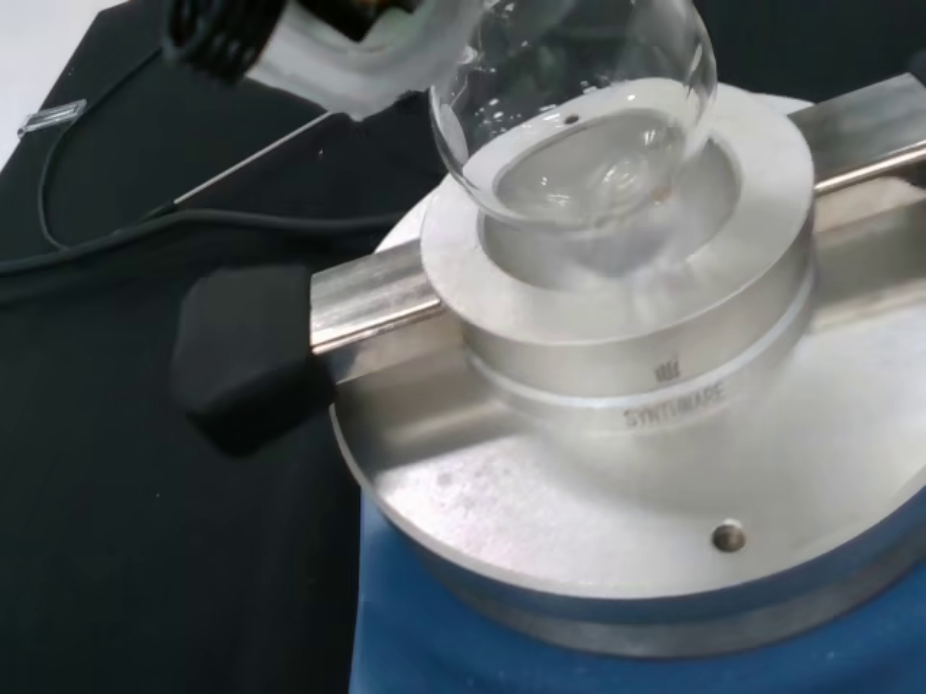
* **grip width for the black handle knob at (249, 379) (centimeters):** 2.9
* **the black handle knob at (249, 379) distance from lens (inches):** 7.0
